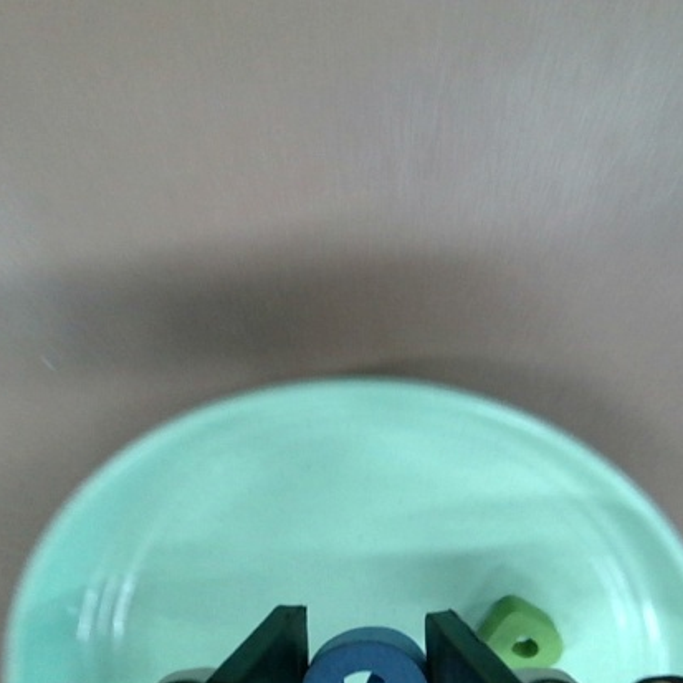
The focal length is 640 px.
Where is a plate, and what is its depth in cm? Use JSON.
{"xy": [366, 500], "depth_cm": 18.4}
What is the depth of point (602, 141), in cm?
16.1
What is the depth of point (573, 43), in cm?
15.5
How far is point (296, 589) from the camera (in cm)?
19.2
